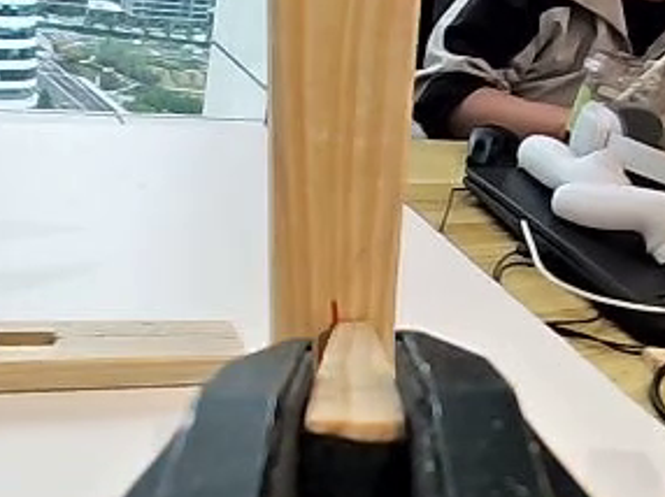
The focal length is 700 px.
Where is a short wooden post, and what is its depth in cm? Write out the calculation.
Location: (342, 17)
Opposite edges: (270, 144), (404, 155)
Apparent span = √((404 − 270)² + (155 − 144)²) = 134 px
Actual span ≈ 2.2 cm
Distance from the camera = focal length × actual span ÷ apparent span = 700 × 2.2 ÷ 134 = 11.5 cm
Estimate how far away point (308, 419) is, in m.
0.08
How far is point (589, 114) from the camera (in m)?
0.69
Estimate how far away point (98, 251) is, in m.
0.46
